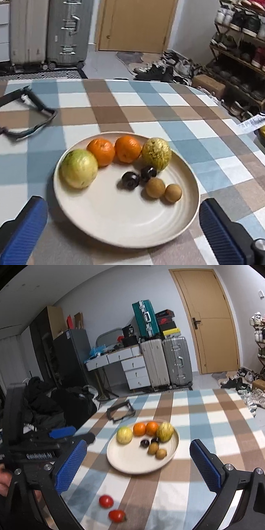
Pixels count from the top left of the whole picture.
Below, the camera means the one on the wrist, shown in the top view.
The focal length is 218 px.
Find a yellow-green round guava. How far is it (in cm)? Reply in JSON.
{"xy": [79, 168], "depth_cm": 25.8}
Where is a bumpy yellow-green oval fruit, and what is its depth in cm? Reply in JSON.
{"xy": [156, 153], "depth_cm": 30.8}
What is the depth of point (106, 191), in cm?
28.8
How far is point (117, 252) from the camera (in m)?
0.225
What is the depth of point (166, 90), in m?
0.595
